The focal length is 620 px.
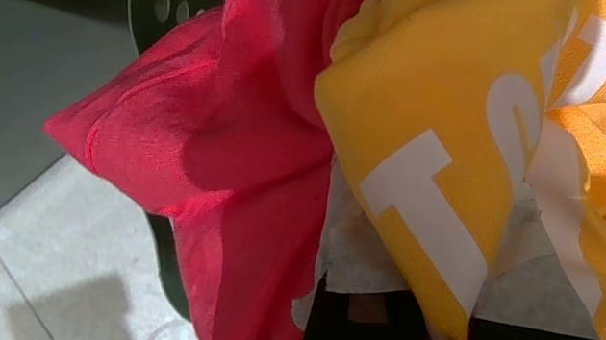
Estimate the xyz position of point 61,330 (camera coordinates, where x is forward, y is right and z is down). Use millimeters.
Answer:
(778, -282, 189)

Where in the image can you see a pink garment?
(234, 131)

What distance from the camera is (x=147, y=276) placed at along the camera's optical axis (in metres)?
0.756

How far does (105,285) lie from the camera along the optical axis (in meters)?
0.763

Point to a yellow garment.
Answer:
[483, 44]

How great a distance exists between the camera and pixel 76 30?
1.720 feet

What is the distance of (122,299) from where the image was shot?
760 mm

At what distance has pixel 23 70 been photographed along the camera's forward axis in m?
0.524

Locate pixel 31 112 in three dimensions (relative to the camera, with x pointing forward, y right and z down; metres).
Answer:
(0.596, -0.244, -0.053)

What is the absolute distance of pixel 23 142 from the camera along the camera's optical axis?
25.34 inches

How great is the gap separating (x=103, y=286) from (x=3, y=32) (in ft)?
1.247

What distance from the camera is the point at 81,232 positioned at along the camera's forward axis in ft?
2.508

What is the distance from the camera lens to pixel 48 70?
549mm
